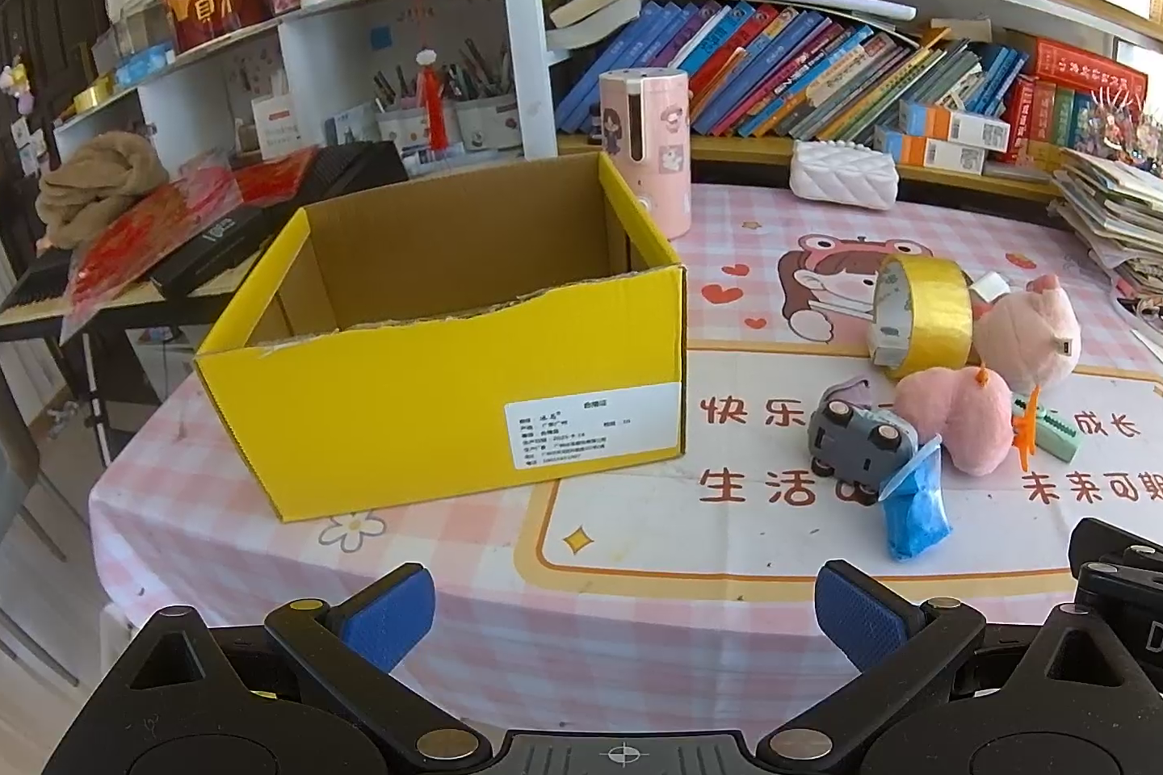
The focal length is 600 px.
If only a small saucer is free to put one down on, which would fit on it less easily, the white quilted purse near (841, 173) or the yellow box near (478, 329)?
the yellow box
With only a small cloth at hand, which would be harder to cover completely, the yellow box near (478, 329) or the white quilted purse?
the yellow box
